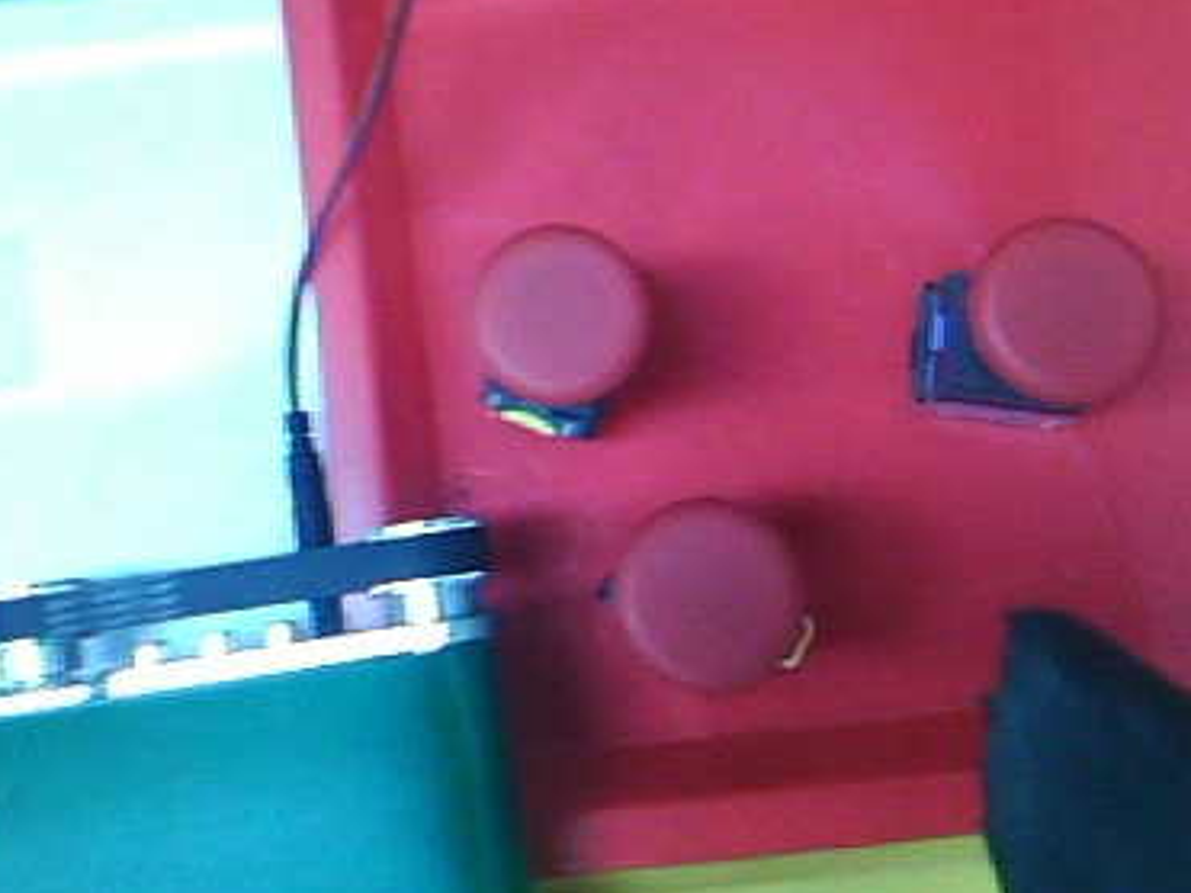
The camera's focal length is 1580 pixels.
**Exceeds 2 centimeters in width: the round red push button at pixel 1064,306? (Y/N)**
Y

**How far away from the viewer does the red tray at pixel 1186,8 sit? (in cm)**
about 40.3 centimeters

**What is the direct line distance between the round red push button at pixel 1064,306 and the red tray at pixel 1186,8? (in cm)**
about 13.1 centimeters

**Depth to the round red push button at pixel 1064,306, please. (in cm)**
about 31.7 centimeters

